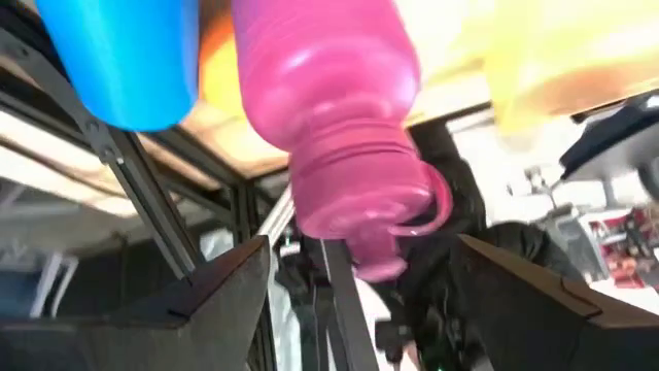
> Were the wrist camera rolled upside down about its lens axis, would the blue bottle located at (129, 52) show up to the right or left of the pink bottle located at (330, 113)?
Right.
> After swapping the positions of the pink bottle located at (330, 113) and the blue bottle located at (129, 52) in an editor, which side of the pink bottle located at (330, 113) is the blue bottle located at (129, 52) on, left or right?
Right.
